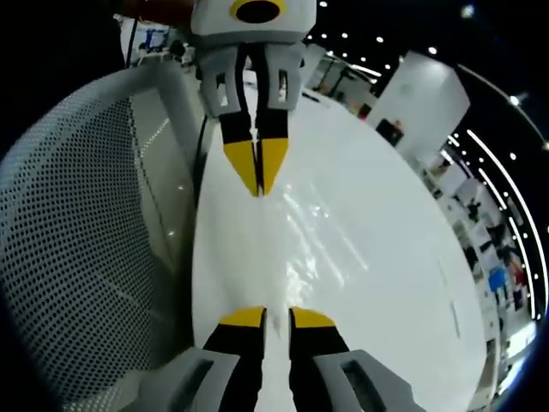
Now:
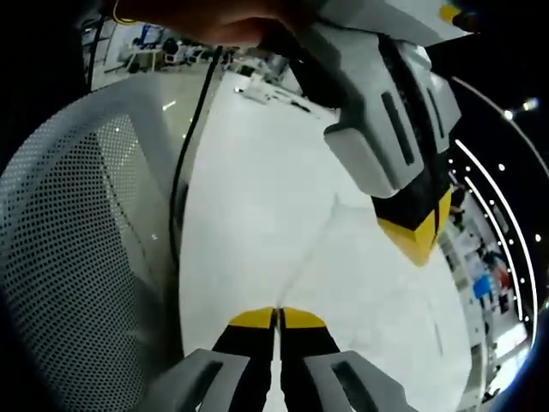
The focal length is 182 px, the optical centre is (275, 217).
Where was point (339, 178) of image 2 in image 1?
[347, 157]
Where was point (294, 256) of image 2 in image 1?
[304, 211]
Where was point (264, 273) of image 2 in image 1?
[275, 222]
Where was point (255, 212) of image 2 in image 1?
hidden
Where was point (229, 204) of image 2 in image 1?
hidden
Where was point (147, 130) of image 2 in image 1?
[173, 105]
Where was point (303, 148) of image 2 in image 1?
[312, 131]
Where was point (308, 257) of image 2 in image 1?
[317, 214]
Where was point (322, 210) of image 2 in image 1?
[331, 180]
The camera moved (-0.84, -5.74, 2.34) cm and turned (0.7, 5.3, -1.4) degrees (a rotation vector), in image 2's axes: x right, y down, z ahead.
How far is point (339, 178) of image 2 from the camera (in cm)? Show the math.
In image 1: (347, 157)
Lens distortion: too large to triangulate
Depth by eye ≈ 48.2 cm
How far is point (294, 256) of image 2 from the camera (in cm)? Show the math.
In image 1: (304, 211)
Lens distortion: small
With the camera's turn undone = (304, 211) rotated by (-0.7, -5.3, 1.4) degrees = (287, 214)
Parallax in y = 214 - 256 = -42 px
Pixels from centre = 214 - 217 = -3 px
Depth = (focal length · move down - pixels from centre · move ahead) / parallax = (182 · (-5.74) - (-3) · 2.34) / (-42) = (-1044.68 - (-7.02)) / (-42) = -1037.66 / (-42) = 24.7 cm
